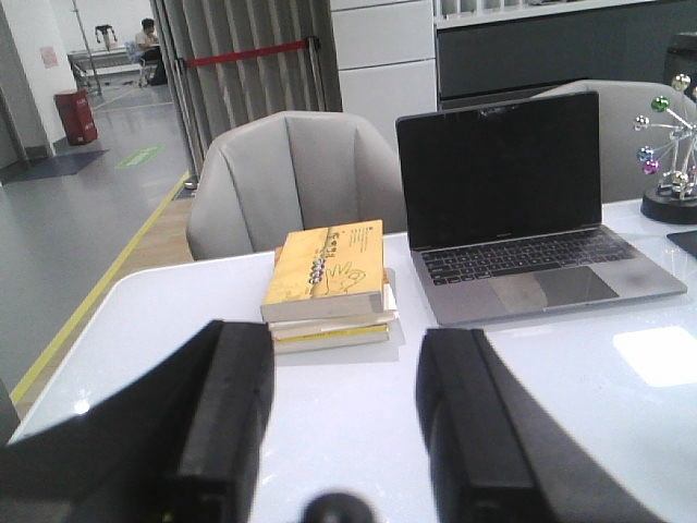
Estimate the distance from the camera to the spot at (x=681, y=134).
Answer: 819 millimeters.
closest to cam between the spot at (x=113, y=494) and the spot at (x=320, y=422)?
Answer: The spot at (x=113, y=494).
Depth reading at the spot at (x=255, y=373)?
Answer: 98 millimeters.
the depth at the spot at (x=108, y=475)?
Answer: 64 millimeters.
